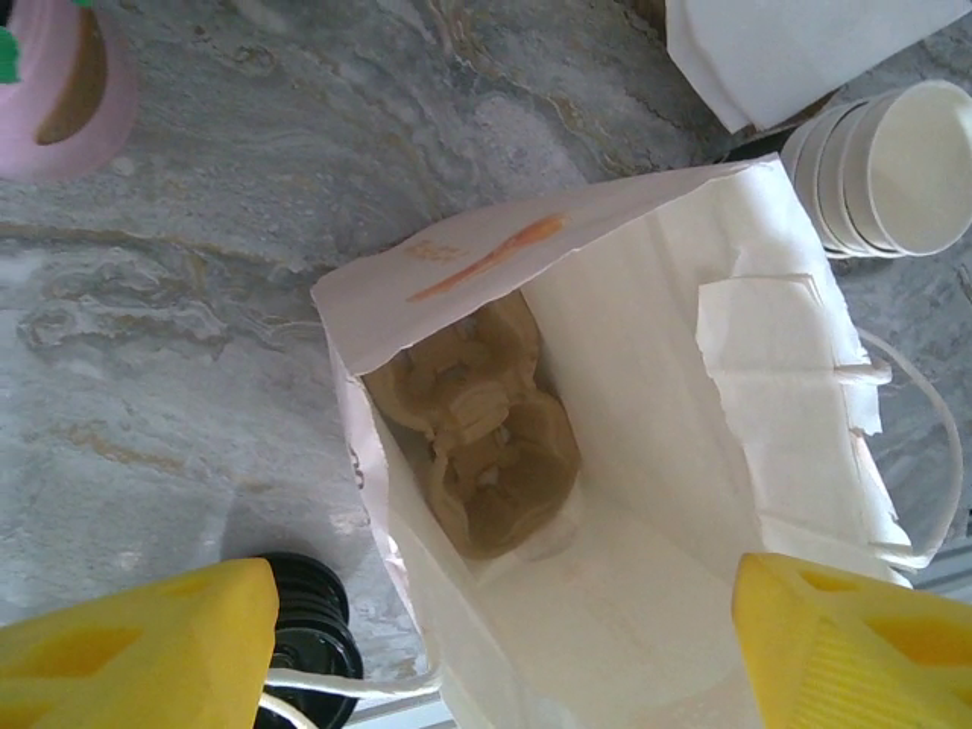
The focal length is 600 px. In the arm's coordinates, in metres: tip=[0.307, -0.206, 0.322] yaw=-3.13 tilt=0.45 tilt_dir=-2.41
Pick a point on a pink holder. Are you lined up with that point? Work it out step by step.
Pink holder: pixel (46, 26)
Spot straight below the gripper: (334, 351)
Offset right in the image: about -0.099 m
Offset up in the image: about 0.131 m
Image right, in the arm's axes = (cos(yaw), sin(yaw)) = (cos(-3.13), sin(-3.13)) = (-1.000, -0.012)
Image up, in the arm's axes = (-sin(yaw), cos(yaw)) = (0.012, -1.000)
Move = offset right * image right + offset up * image up = -0.099 * (-1.000, -0.012) + 0.131 * (0.012, -1.000) = (0.101, -0.130) m
New position = tip + move = (0.307, -0.206) + (0.101, -0.130) = (0.408, -0.336) m
Length of the move = sqrt(0.101^2 + (-0.130)^2) = 0.165 m
Lined up (within 0.02 m)? 0.165 >= 0.02, so no
